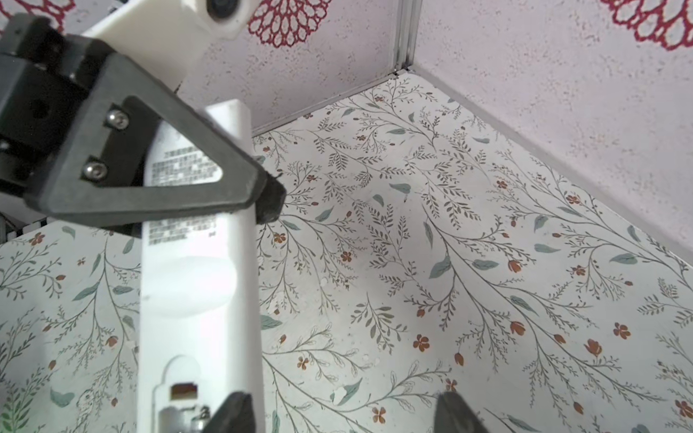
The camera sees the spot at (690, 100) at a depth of 40.7 centimeters.
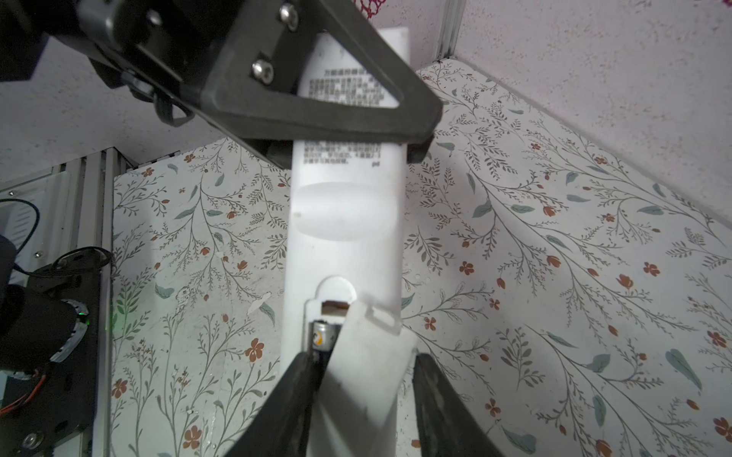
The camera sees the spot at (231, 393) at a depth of 24.3 centimeters.
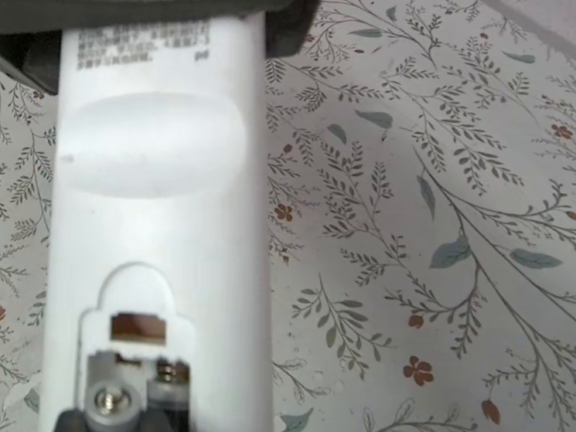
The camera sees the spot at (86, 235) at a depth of 10.7 centimeters.
